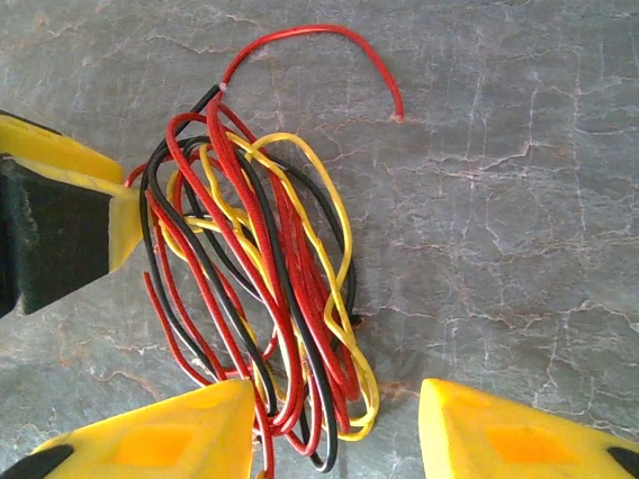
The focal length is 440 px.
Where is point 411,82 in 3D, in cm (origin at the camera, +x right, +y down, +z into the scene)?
(3.9, -6.6, 18.4)

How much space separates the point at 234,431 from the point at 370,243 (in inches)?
4.48

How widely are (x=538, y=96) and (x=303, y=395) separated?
0.14 m

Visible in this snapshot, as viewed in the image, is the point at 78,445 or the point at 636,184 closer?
the point at 78,445

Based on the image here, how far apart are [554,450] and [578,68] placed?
140 mm

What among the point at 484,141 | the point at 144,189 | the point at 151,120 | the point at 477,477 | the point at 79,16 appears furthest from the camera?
the point at 79,16

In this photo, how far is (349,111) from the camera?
19.6 cm

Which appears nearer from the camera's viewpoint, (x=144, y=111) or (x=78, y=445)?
(x=78, y=445)

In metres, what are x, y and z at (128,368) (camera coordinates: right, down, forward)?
(-0.100, 0.068, 0.235)

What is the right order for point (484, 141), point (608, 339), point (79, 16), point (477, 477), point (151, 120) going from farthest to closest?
point (79, 16) → point (151, 120) → point (484, 141) → point (608, 339) → point (477, 477)

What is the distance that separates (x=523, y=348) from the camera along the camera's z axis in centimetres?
14.8

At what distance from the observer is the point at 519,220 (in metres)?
0.15

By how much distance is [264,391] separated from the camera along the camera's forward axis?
0.532 ft

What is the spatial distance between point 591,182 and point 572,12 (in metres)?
0.07

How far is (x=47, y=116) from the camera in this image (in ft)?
1.03

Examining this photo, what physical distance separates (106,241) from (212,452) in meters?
0.15

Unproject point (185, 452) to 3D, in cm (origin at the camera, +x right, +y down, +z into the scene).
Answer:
(-1.9, 3.1, 6.4)

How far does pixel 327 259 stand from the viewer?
0.565 feet

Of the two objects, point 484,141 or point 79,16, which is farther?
point 79,16

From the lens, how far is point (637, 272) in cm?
13.5

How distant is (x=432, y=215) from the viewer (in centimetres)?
17.0

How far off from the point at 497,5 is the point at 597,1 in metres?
0.04

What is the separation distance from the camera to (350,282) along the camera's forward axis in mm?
180
